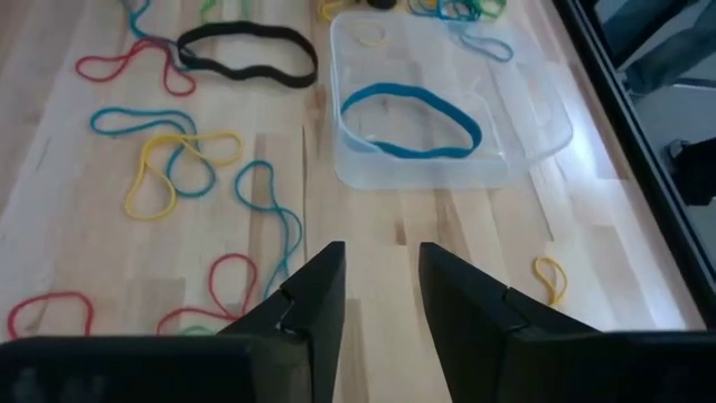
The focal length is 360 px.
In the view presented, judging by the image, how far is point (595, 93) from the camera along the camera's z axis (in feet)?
1.471

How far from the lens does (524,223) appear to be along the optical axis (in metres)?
0.344

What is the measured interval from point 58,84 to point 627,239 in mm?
556

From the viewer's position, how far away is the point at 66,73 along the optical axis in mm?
330

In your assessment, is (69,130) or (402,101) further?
(402,101)

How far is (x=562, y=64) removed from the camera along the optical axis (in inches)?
18.18

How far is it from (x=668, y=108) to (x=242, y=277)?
7.321 ft

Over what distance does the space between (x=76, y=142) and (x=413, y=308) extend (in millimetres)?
311

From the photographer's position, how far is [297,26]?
1.341 feet

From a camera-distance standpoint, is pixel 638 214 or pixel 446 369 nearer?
pixel 446 369

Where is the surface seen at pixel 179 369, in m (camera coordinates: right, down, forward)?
(-0.016, 0.016, 0.033)

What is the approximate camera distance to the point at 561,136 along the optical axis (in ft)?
1.328

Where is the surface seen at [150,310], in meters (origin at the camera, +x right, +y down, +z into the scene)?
(-0.145, 0.078, 0.256)

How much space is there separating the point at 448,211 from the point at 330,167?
0.115 m

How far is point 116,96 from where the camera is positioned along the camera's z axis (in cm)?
32.8

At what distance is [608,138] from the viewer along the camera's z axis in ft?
1.367

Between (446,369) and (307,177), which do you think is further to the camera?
(307,177)
